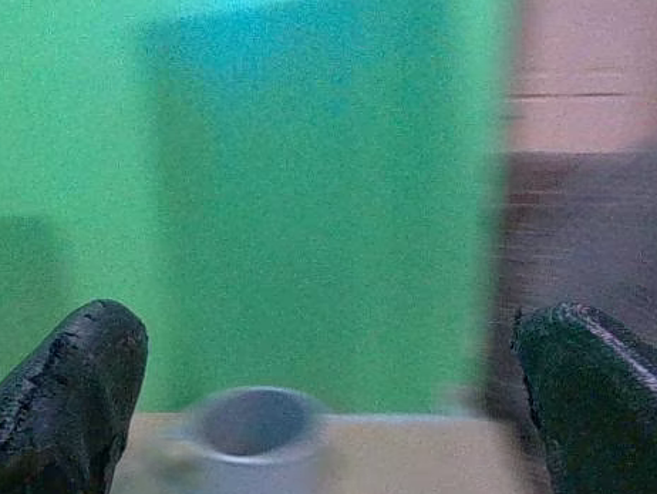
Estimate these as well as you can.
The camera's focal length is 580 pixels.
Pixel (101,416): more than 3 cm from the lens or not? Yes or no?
Yes
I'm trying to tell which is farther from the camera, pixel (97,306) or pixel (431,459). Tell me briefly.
Pixel (431,459), by depth.
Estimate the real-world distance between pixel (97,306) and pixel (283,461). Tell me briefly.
It's about 29.7 cm.
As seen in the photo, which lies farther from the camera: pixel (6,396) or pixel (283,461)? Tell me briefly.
My answer is pixel (283,461).
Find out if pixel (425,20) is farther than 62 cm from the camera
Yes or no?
No
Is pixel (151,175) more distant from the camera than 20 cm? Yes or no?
Yes
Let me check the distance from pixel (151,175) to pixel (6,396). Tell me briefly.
Estimated: 42.0 cm.
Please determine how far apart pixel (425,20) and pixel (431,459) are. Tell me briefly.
32.9 cm or so.
